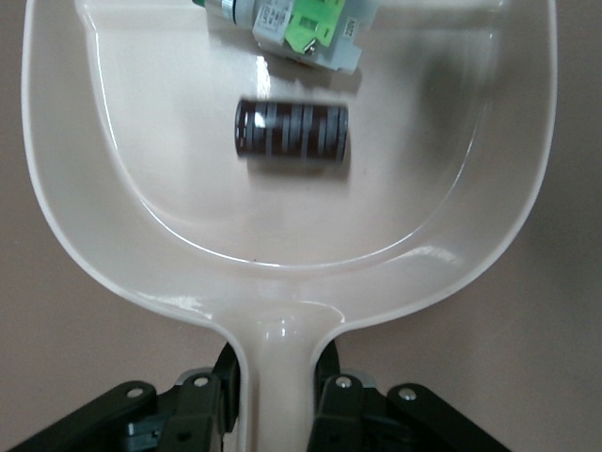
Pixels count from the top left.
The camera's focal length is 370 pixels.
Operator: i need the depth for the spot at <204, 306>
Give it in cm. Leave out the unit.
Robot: 15.2
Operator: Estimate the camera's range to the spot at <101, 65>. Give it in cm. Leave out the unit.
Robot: 19.5
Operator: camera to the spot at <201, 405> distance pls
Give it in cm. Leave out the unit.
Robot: 10.1
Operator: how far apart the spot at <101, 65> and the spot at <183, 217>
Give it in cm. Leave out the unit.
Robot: 9.3
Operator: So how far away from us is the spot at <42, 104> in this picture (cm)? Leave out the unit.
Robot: 16.4
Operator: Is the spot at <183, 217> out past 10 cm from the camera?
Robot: Yes
